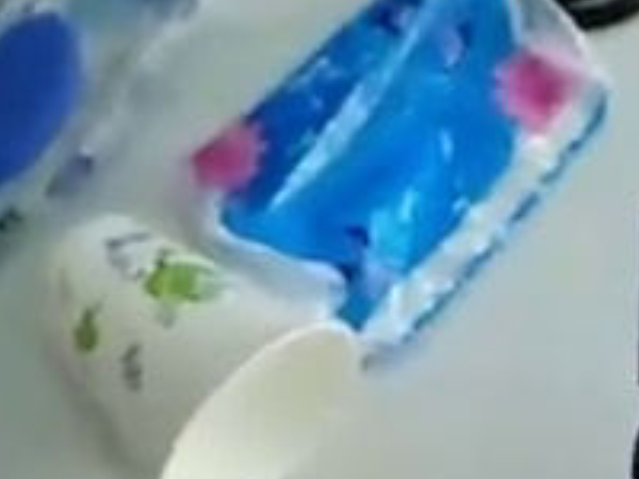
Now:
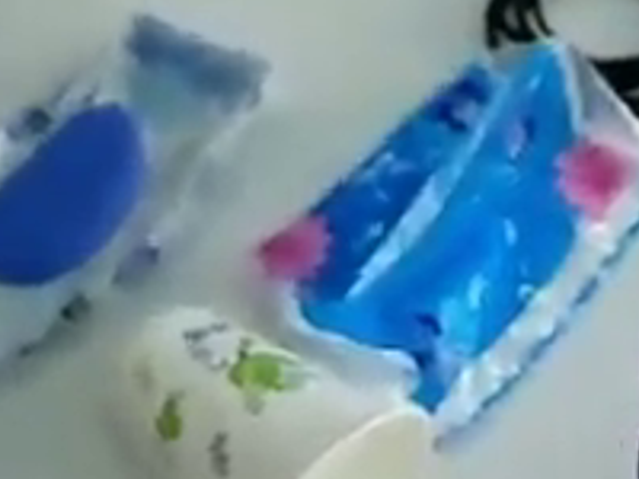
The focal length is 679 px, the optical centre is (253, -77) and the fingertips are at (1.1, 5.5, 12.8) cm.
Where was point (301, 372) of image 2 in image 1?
[219, 282]
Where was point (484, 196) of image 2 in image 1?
[417, 106]
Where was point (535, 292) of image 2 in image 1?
[470, 207]
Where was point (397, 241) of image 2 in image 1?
[324, 147]
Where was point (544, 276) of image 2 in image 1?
[480, 190]
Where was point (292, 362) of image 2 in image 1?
[210, 271]
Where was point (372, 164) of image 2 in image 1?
[307, 70]
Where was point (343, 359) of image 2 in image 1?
[265, 269]
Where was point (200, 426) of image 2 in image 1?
[114, 337]
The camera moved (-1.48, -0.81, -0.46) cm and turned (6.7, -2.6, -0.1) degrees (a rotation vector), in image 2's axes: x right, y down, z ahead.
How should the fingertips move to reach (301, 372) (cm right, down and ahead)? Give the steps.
Same point in image 1: (219, 282)
Lens distortion: too large to triangulate
Depth by eye ≈ 15.0 cm
Right of the camera ≈ 1.3 cm
Down from the camera ≈ 11.8 cm
From the fingertips = (right, down, depth) - fingertips = (1.3, 11.8, 15.0) - (1.1, 5.5, 12.8) = (0.2, 6.3, 2.2) cm
Between the fingers? no
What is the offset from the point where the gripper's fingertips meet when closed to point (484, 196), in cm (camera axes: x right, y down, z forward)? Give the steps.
Same point in image 1: (417, 106)
Lens distortion: too large to triangulate
Depth by eye ≈ 20.7 cm
Right of the camera ≈ 7.8 cm
Down from the camera ≈ 9.2 cm
From the fingertips = (right, down, depth) - fingertips = (7.8, 9.2, 20.7) - (1.1, 5.5, 12.8) = (6.7, 3.7, 7.9) cm
Between the fingers? no
